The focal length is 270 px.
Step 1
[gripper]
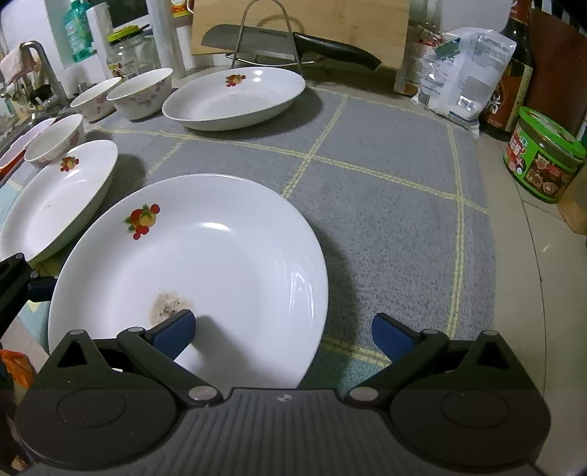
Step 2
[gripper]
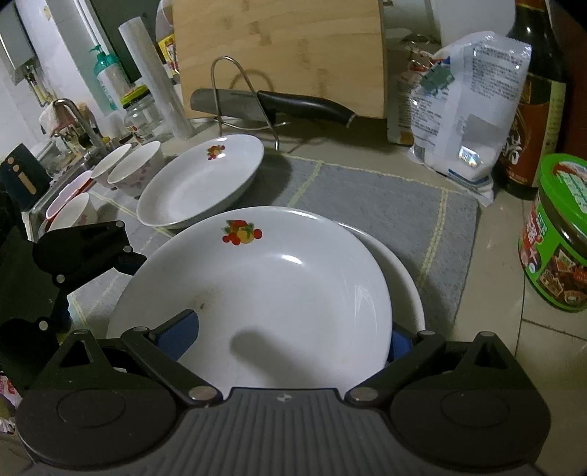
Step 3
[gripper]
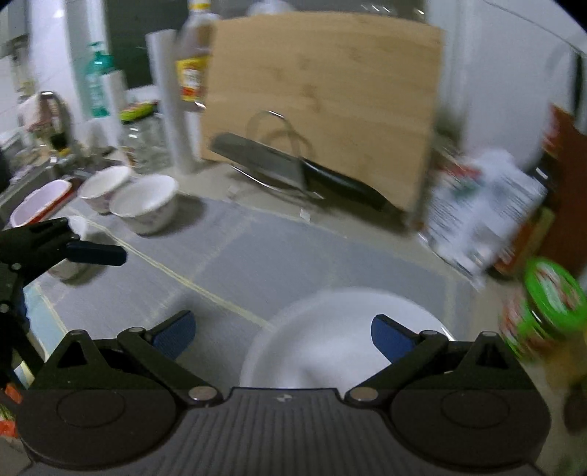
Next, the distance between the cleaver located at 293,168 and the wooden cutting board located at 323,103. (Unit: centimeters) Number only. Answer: 10.1
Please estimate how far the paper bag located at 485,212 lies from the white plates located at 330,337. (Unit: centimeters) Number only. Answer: 23.0
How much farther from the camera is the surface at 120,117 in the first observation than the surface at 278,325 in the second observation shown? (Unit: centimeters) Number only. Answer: 19.4
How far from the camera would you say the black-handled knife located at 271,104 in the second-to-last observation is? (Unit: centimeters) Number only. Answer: 29.8
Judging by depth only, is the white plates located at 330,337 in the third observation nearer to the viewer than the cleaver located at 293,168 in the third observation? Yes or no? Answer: Yes
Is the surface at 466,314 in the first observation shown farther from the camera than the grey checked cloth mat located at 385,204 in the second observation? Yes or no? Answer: No
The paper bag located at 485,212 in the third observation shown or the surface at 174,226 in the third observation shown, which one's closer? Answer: paper bag located at 485,212 in the third observation shown
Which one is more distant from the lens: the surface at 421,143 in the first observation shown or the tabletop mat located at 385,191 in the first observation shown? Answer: surface at 421,143 in the first observation shown
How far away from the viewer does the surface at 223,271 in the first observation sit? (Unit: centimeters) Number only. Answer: 16.6
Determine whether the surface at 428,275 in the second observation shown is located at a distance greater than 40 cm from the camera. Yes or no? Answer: No
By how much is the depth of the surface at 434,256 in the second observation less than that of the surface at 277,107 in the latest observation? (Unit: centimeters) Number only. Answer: 16.4
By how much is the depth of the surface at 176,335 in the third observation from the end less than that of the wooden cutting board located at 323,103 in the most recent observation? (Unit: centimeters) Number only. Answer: 21.3
